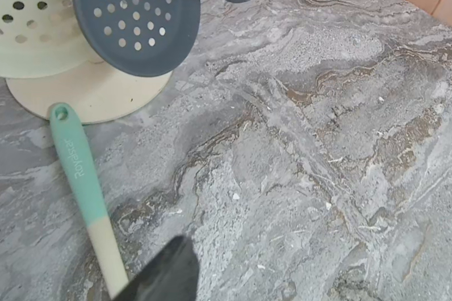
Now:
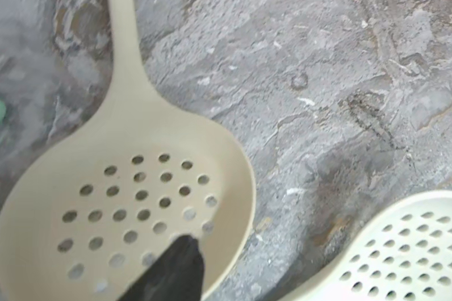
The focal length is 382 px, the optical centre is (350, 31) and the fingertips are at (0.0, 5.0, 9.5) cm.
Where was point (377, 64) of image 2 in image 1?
[350, 237]
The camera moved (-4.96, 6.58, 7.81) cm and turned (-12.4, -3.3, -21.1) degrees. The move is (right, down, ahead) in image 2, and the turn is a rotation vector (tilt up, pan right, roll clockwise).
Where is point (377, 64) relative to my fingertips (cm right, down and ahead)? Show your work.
In image 1: (350, 237)
Lens distortion: small, but non-square pixels can throw off triangulation
Depth ≈ 30.0 cm
Right of the camera = (x - centre x) × depth / focal length = (377 - 350) × 30.0 / 382 = 2.1 cm
Down from the camera = (y - centre y) × depth / focal length = (64 - 31) × 30.0 / 382 = 2.6 cm
Offset = (right, down, depth) - fingertips = (2.1, 2.6, 30.0) - (0.0, 5.0, 9.5) = (2.1, -2.4, 20.5) cm
If I closed now, would that point be between the fingertips? no
